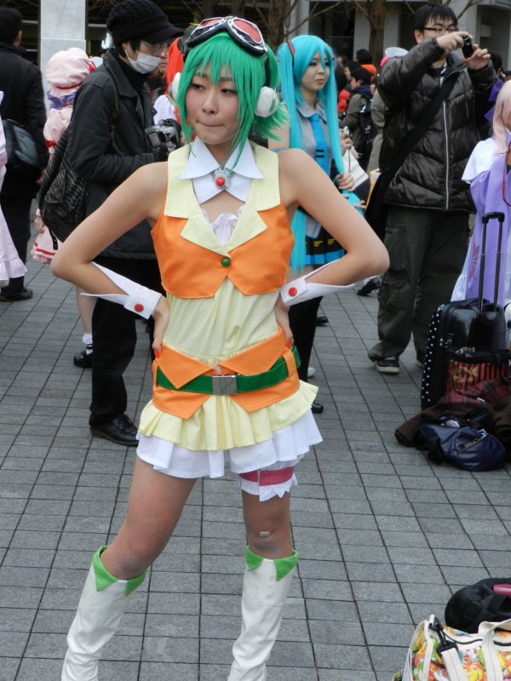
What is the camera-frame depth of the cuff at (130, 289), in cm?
244.0
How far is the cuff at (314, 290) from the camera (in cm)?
245.0
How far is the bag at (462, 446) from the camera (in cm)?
466.5
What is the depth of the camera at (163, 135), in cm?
442.0
